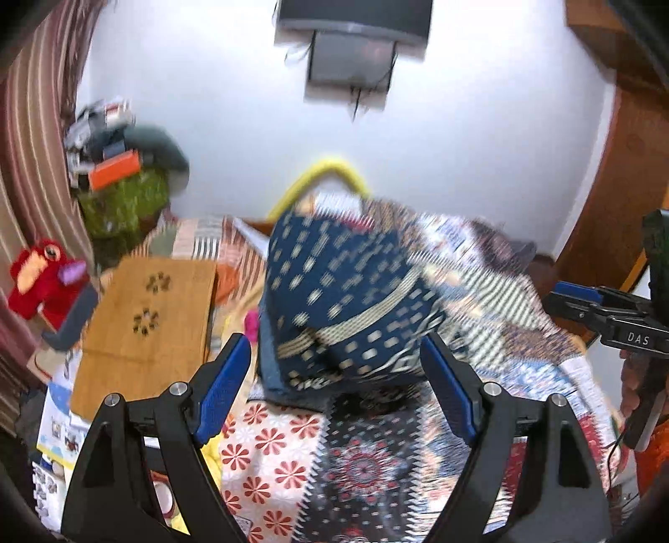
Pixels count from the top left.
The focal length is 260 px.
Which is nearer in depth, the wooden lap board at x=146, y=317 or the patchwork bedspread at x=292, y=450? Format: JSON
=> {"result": "patchwork bedspread"}
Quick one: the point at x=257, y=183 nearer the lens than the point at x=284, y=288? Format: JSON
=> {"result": false}
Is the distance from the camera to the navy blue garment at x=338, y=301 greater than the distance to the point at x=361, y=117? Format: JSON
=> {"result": false}
